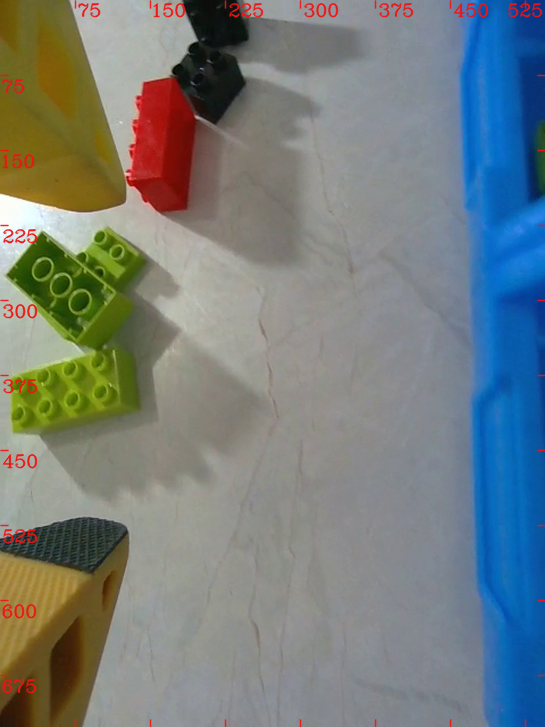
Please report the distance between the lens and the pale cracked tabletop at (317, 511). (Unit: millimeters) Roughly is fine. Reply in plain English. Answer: In camera coordinates, the pale cracked tabletop at (317, 511) has a depth of 203mm.
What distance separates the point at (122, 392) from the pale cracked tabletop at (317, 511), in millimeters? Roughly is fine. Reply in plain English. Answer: As the crow flies, the point at (122, 392) to the pale cracked tabletop at (317, 511) is 111mm.
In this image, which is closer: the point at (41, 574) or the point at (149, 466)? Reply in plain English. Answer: From the camera's viewpoint, the closer of the point at (41, 574) and the point at (149, 466) is the point at (41, 574).
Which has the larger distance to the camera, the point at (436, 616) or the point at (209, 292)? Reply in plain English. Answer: Of the point at (436, 616) and the point at (209, 292), the more remote from the camera is the point at (209, 292).
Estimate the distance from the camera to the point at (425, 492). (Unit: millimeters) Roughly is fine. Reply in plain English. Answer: The point at (425, 492) has a depth from the camera of 194mm.
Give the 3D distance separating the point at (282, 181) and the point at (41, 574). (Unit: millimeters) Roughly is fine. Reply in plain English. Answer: Measured point to point, the point at (282, 181) and the point at (41, 574) are 225mm apart.
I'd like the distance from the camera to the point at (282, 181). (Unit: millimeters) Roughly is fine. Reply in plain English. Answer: From the lens, the point at (282, 181) is about 248mm away.
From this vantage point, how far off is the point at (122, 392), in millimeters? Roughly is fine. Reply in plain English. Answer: From the lens, the point at (122, 392) is about 222mm away.
